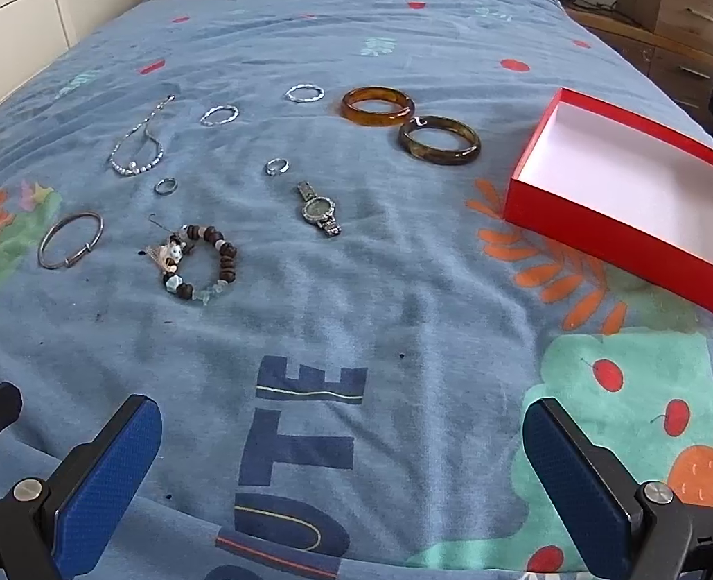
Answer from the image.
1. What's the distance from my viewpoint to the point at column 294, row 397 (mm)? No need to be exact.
224
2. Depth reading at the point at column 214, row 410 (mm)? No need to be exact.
220
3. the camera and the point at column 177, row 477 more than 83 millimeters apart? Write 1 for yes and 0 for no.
1
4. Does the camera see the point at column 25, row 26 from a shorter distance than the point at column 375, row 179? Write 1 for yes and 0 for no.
0
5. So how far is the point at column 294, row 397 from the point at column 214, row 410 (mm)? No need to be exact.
45
